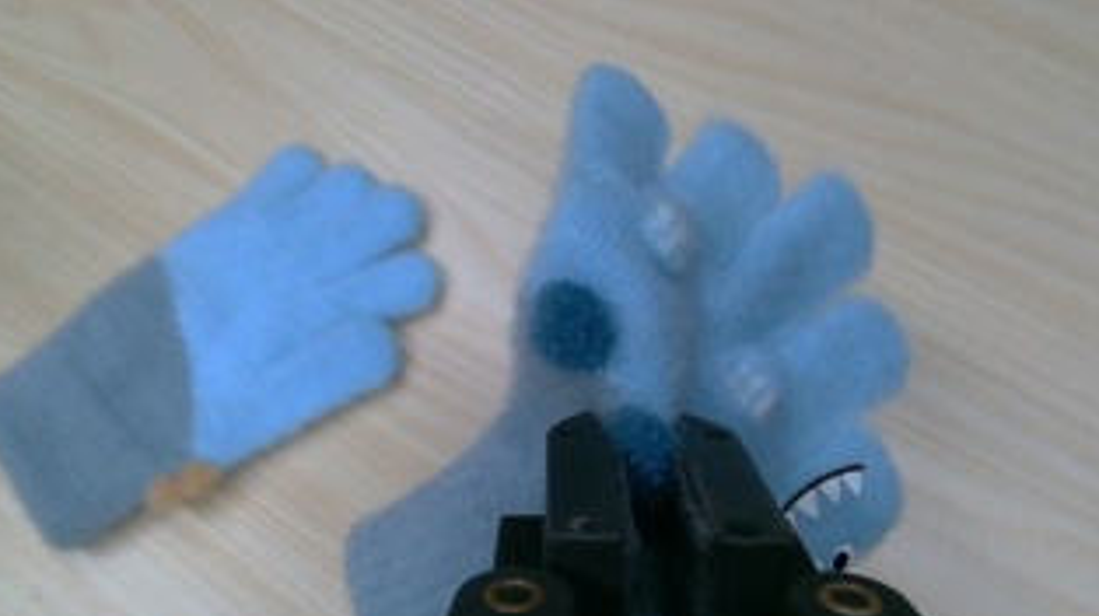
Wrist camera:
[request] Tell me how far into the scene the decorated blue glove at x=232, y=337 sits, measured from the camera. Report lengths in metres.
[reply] Approximately 0.218 metres.
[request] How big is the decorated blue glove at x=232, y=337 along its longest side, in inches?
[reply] Approximately 5.4 inches.
